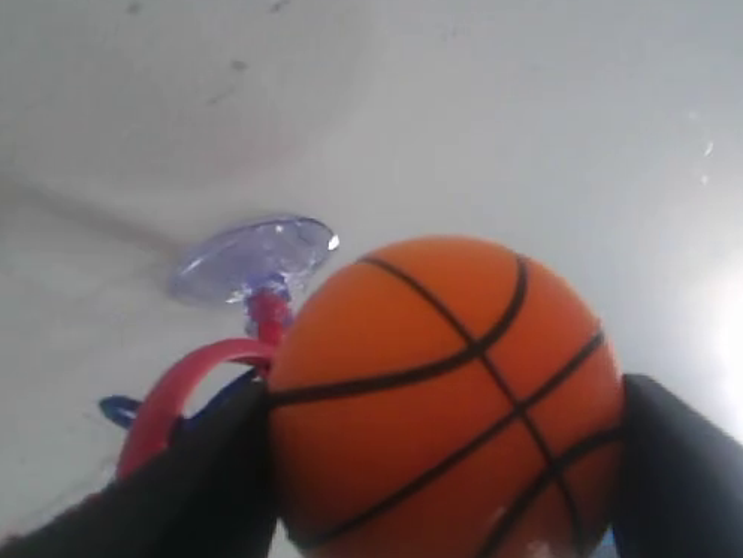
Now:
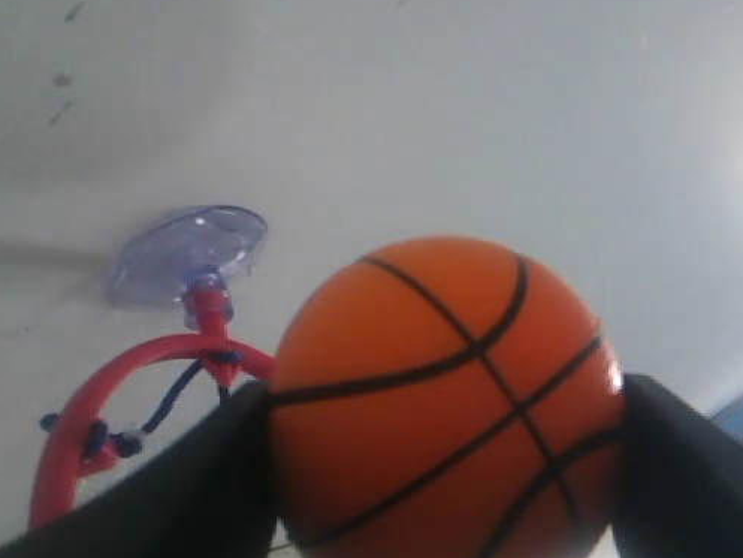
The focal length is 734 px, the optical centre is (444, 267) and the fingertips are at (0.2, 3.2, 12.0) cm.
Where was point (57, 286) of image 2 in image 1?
[129, 265]
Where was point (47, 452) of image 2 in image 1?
[129, 445]
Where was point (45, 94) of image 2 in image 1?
[216, 77]
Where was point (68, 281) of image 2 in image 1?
[141, 263]
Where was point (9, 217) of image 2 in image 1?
[123, 189]
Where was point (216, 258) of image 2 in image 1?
[285, 267]
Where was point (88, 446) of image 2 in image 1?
[170, 442]
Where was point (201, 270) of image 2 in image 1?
[269, 277]
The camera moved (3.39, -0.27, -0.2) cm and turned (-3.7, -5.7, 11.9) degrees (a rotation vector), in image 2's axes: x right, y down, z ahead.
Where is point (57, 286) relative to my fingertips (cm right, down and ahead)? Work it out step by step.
Match in image 1: (129, 265)
Lens distortion: small
Without the rotation = (129, 265) rotated by (3.7, 5.7, -11.9) degrees = (213, 274)
Disparity in x = 213 - 57 = 156 px
Pixels from centre = 213 - 444 = -231 px
Depth = (focal length × move right - pixels from centre × move ahead) / disparity = (734 × 3.39 - (-231) × (-0.2)) / 156 = (2488.26 - 46.2) / 156 = 2442.06 / 156 = 15.7 cm
Right of the camera = (x - centre x) × depth / focal length = (57 - 444) × 15.7 / 734 = -8.3 cm
Down from the camera = (y - centre y) × depth / focal length = (286 - 267) × 15.7 / 734 = 0.4 cm
Offset = (right, down, depth) - fingertips = (-8.3, 0.4, 15.7) - (0.2, 3.2, 12.0) = (-8.5, -2.8, 3.7) cm
Would the fingertips close on that exact spot? no
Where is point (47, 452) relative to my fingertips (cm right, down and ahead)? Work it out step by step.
Match in image 1: (129, 445)
Lens distortion: small
Without the rotation = (129, 445) rotated by (3.7, 5.7, -11.9) degrees = (252, 441)
Disparity in x = 252 - 47 = 205 px
Pixels from centre = 252 - 444 = -192 px
Depth = (focal length × move right - pixels from centre × move ahead) / disparity = (734 × 3.39 - (-192) × (-0.2)) / 205 = (2488.26 - 38.4) / 205 = 2449.86 / 205 = 12.0 cm
Right of the camera = (x - centre x) × depth / focal length = (47 - 444) × 12.0 / 734 = -6.5 cm
Down from the camera = (y - centre y) × depth / focal length = (452 - 267) × 12.0 / 734 = 3.0 cm
Offset = (right, down, depth) - fingertips = (-6.5, 3.0, 12.0) - (0.2, 3.2, 12.0) = (-6.7, -0.2, 0.0) cm
Would the fingertips close on that exact spot? no
